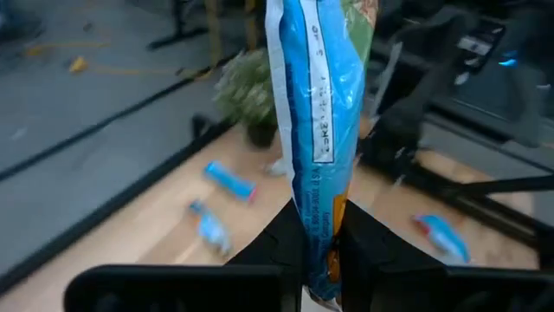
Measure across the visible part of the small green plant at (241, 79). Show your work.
Physical span ≈ 14.2 cm
Opposite edges: (238, 54), (247, 124)
Apparent span = √((247 - 238)² + (124 - 54)²) = 71 px
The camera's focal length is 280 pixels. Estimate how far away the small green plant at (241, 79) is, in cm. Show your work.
Distance = focal length · physical span / apparent span = 280 · 14.2 / 71 = 56.0 cm
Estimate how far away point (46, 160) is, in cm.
168.1
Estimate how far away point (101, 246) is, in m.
0.461
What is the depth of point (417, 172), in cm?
66.6
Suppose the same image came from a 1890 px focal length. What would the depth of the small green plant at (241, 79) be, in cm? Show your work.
Distance = focal length · physical span / apparent span = 1890 · 14.2 / 71 = 378.0 cm
